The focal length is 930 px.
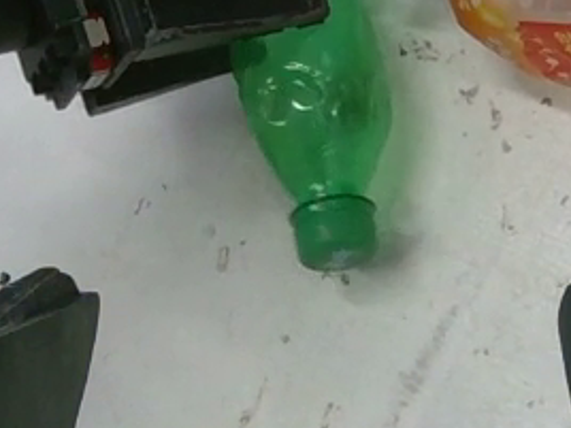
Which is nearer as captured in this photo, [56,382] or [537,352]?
[56,382]

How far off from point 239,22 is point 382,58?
0.295ft

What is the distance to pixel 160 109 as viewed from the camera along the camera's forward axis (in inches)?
18.17

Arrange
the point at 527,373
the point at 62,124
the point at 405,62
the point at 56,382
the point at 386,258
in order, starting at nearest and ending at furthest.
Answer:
the point at 56,382 < the point at 527,373 < the point at 386,258 < the point at 405,62 < the point at 62,124

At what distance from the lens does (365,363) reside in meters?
0.35

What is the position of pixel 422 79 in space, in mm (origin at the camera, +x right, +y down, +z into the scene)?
(57, -55, 376)

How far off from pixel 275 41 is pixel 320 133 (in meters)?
0.04

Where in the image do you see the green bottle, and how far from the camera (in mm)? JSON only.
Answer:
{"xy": [320, 94], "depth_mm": 347}

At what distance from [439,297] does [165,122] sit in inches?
7.06

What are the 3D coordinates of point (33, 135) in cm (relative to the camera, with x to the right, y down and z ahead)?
(-13.7, -4.3, 51.3)

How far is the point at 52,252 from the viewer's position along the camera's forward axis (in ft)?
1.55

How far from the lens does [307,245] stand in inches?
13.21

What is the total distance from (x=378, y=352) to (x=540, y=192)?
3.33 inches

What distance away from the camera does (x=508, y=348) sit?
320mm

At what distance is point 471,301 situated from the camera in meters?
0.33

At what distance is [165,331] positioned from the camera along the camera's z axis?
1.353 feet

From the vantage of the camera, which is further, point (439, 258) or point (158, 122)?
point (158, 122)

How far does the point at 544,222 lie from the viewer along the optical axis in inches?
12.86
